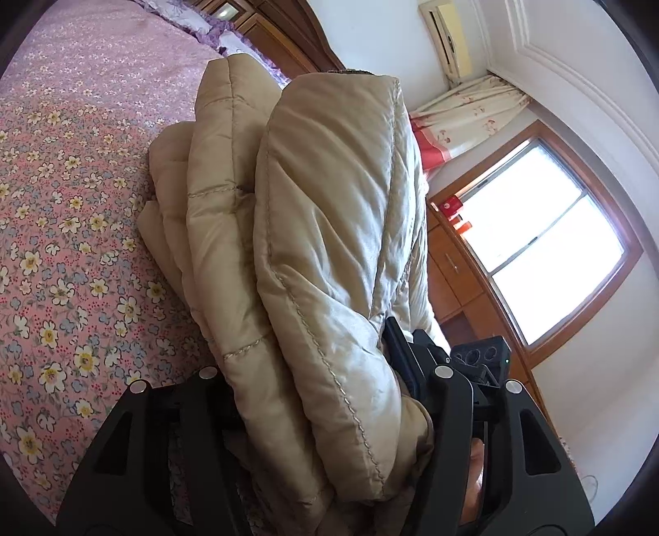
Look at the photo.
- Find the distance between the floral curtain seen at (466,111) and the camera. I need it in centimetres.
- ~168.3 centimetres.
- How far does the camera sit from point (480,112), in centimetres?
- ~163.5 centimetres.
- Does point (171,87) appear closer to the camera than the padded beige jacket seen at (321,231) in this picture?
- No.
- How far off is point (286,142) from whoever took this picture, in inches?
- ~3.2 inches.
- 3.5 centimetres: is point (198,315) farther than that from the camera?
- Yes.
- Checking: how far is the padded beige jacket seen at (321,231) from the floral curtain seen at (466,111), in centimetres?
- ~244.1 centimetres.
